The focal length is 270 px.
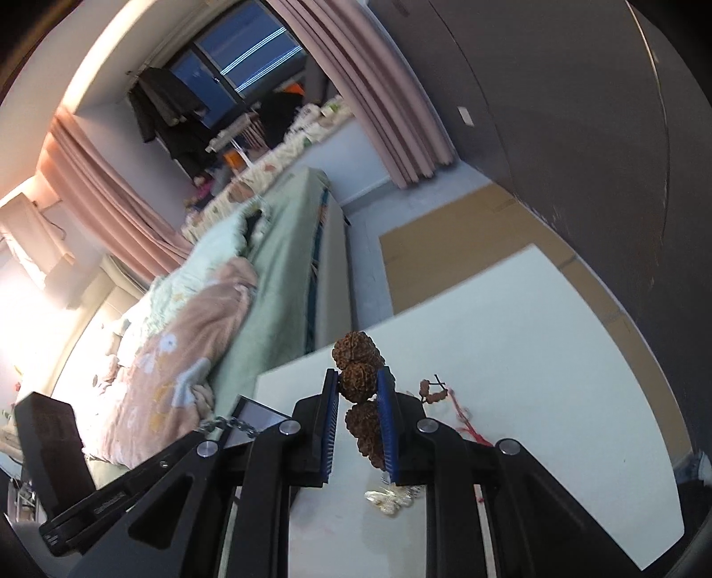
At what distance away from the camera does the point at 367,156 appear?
152.8 centimetres

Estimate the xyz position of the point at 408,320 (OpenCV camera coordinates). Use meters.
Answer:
(0.063, 0.019, 0.323)

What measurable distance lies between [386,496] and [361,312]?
3.014ft

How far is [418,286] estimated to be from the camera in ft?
3.357

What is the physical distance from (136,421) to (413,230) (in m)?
1.311

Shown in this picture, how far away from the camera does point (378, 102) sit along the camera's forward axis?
1180mm

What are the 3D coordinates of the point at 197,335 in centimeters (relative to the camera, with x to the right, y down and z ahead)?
(-36.1, 7.0, 55.1)

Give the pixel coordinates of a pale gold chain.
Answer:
(391, 500)

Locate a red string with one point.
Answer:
(467, 423)

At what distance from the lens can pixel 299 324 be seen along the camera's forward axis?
24.83 inches

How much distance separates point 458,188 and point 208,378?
141.6 cm

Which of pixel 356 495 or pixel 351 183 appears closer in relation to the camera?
pixel 356 495

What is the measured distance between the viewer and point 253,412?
11.58 inches

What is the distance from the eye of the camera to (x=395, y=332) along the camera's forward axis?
1.063 ft

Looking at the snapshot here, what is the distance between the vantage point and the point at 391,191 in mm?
1680

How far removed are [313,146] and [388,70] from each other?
657mm

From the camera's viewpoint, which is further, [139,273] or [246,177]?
[139,273]

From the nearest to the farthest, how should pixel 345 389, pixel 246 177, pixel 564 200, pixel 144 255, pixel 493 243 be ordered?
pixel 345 389, pixel 564 200, pixel 493 243, pixel 246 177, pixel 144 255

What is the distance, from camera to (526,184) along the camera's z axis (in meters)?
0.838
